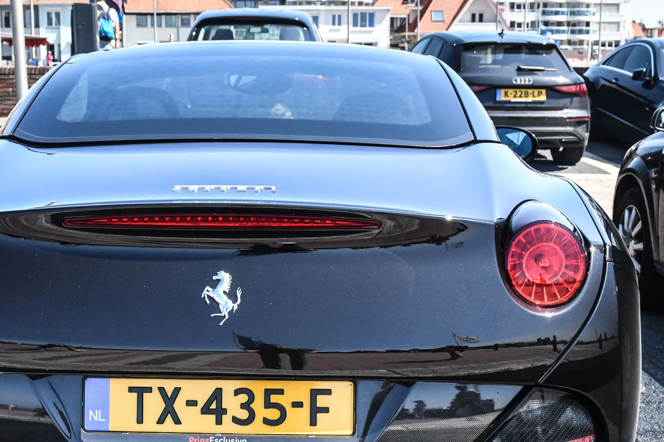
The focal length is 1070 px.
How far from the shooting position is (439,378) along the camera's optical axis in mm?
2215

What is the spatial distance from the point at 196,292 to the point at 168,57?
5.08 feet

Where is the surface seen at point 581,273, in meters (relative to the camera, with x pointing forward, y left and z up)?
(2.38, -0.54, -0.12)

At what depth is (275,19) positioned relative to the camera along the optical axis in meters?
14.3

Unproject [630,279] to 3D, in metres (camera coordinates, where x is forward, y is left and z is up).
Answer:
(2.57, -0.69, -0.14)

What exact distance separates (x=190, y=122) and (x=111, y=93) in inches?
14.5

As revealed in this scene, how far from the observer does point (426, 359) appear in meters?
2.20

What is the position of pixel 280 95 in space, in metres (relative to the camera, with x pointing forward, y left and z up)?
(3.22, 0.15, 0.37)

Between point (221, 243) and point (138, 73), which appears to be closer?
point (221, 243)

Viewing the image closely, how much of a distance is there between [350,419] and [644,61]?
44.0 ft

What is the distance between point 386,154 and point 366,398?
0.77 meters

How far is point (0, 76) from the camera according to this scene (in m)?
18.9

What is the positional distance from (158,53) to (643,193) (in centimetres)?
342

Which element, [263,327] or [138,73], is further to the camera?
[138,73]

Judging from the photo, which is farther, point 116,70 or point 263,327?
point 116,70

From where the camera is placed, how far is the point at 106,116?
300cm

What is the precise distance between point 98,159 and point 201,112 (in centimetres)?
47

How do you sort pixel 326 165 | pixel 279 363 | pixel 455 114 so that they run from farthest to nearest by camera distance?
1. pixel 455 114
2. pixel 326 165
3. pixel 279 363

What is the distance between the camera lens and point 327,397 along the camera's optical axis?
2.19 m

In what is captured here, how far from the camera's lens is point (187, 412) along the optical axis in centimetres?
217

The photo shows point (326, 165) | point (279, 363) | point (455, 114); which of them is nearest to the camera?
point (279, 363)

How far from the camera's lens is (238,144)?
2.77 m

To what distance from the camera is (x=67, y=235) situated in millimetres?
2264
